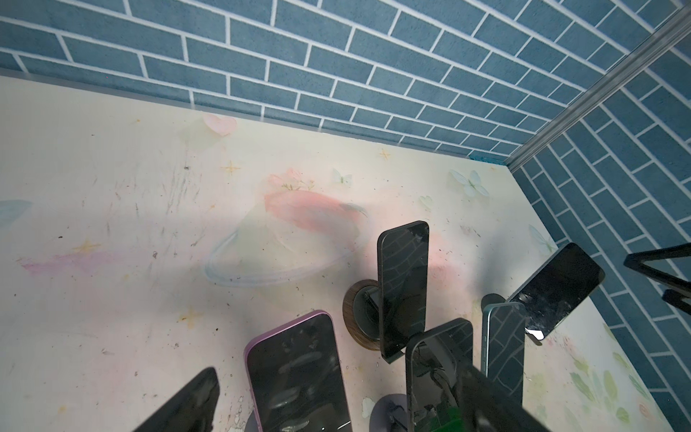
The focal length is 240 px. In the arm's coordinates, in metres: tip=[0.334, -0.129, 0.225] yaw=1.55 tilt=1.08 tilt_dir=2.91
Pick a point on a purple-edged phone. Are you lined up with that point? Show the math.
Purple-edged phone: pixel (291, 357)
Where the gripper would land if lowered straight down: (282, 391)
Gap right in the picture ≈ 0.004 m
Gap up in the picture ≈ 0.019 m
Picture right, in the arm's axes = (cos(yaw), sin(yaw)) = (cos(1.55), sin(1.55)) = (0.021, 1.000)
Picture up, in the arm's axes = (-sin(yaw), cos(yaw)) = (-1.000, 0.021)
Move = gap right × picture right + gap up × picture up = 0.004 × (0.021, 1.000) + 0.019 × (-1.000, 0.021) = (-0.019, 0.004) m
Target = tip + move = (0.334, -0.129) + (-0.019, 0.004) = (0.315, -0.125) m
Length of the move = √((-0.019)² + 0.004²) = 0.019 m
Lined up (within 0.02 m)? 0.019 < 0.02, so yes
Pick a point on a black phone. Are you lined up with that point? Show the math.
Black phone: pixel (404, 242)
Where the gripper would land if lowered straight down: (282, 391)
Gap right in the picture ≈ 0.113 m
Gap up in the picture ≈ 0.127 m
Picture right, in the arm's axes = (cos(yaw), sin(yaw)) = (cos(1.55), sin(1.55)) = (0.021, 1.000)
Picture up, in the arm's axes = (-sin(yaw), cos(yaw)) = (-1.000, 0.021)
Move = gap right × picture right + gap up × picture up = 0.113 × (0.021, 1.000) + 0.127 × (-1.000, 0.021) = (-0.125, 0.116) m
Target = tip + move = (0.334, -0.129) + (-0.125, 0.116) = (0.209, -0.013) m
Length of the move = √((-0.125)² + 0.116²) = 0.171 m
Lined up (within 0.02 m)? 0.171 ≥ 0.02, so no
